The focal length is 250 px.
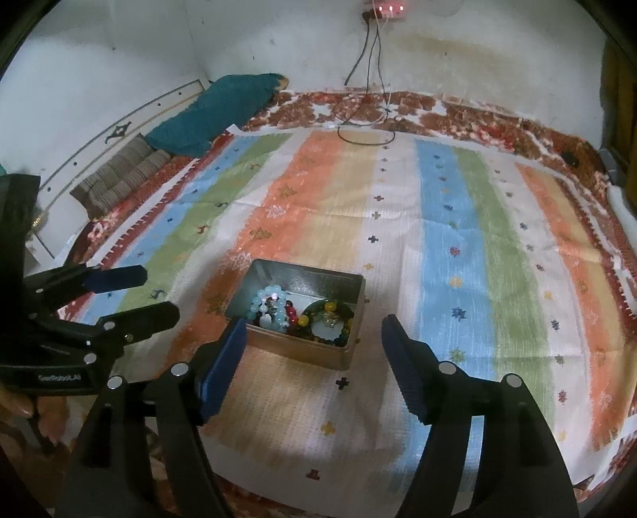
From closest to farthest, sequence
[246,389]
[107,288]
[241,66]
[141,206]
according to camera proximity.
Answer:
1. [107,288]
2. [246,389]
3. [141,206]
4. [241,66]

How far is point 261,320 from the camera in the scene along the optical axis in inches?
12.02

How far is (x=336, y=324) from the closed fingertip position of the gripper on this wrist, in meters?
0.174

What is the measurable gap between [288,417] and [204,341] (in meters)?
0.149

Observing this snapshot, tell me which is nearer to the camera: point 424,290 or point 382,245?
point 424,290

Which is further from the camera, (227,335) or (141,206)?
(141,206)

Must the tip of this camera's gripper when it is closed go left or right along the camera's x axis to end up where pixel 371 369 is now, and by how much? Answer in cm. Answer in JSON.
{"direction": "right", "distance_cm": 5.9}

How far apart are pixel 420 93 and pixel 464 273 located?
85.2 cm

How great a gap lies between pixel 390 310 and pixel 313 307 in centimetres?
9.9

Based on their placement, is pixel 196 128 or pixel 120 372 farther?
pixel 196 128

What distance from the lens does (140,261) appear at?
0.406m

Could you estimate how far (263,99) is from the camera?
2.872 feet

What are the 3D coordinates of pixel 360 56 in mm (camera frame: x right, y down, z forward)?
(177, -842, 736)

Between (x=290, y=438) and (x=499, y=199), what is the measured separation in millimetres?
583

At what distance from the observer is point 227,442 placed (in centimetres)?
19.8

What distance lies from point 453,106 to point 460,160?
40.0cm

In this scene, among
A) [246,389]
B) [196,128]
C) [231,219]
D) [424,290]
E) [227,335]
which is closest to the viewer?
[227,335]

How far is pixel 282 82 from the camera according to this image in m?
0.916

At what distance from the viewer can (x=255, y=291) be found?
0.311 m

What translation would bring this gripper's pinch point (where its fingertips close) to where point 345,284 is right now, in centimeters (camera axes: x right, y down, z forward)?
(3.1, -0.9, 15.3)

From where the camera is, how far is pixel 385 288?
0.323 meters

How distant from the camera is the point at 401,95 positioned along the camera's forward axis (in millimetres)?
776

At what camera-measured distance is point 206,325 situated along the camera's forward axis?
0.303 metres

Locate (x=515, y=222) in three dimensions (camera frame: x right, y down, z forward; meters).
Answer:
(0.408, -0.080, 0.378)

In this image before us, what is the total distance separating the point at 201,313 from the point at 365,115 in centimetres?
80.3

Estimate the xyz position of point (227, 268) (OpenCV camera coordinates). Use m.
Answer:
(-0.140, 0.011, 0.366)

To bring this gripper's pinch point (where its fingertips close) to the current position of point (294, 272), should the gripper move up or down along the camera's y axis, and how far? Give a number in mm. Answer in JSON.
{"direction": "up", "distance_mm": 23}
